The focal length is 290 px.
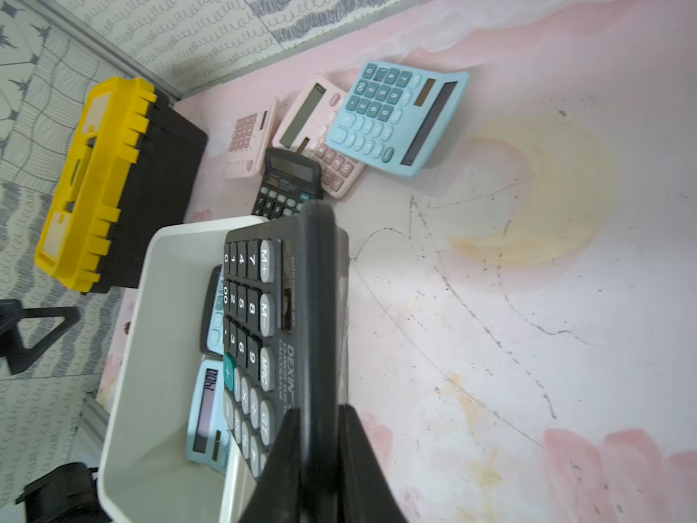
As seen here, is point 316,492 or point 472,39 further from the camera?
point 472,39

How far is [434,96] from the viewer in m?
0.342

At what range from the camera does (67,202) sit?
0.457 m

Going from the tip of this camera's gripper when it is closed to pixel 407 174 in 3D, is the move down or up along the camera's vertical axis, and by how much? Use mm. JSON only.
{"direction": "up", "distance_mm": 139}

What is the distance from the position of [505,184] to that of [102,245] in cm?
58.2

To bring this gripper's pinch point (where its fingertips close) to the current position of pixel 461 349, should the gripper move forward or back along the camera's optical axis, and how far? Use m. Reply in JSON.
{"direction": "forward", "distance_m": 0.208}

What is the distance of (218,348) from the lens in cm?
36.8

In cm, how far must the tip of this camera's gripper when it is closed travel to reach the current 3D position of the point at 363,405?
26.1

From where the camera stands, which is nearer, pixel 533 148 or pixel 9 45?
pixel 533 148

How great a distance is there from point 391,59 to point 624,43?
0.792 feet

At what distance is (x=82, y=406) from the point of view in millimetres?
627

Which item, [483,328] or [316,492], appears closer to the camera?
[316,492]

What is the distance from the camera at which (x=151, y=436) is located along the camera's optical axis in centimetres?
34.6

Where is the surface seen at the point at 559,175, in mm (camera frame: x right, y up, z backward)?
(195, 75, -297)

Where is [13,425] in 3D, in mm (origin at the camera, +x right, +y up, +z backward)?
(-683, -313, -530)

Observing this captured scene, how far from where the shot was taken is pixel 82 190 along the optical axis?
0.426 m

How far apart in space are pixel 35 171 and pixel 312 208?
788mm

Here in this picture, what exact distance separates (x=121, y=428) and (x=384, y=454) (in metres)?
0.301

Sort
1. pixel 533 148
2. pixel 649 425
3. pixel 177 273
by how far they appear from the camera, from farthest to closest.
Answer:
pixel 177 273, pixel 533 148, pixel 649 425

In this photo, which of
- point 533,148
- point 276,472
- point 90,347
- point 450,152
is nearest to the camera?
point 276,472

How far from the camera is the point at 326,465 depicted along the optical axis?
69 mm

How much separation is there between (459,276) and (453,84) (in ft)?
0.641

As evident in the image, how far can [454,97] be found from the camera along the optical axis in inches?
12.69

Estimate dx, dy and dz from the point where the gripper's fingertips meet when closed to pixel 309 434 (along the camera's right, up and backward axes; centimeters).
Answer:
(0.1, 1.1, 2.7)

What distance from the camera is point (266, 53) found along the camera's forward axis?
57.3 cm

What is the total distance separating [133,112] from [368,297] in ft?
1.596

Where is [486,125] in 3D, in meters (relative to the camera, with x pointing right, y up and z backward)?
(0.149, 0.139, -0.337)
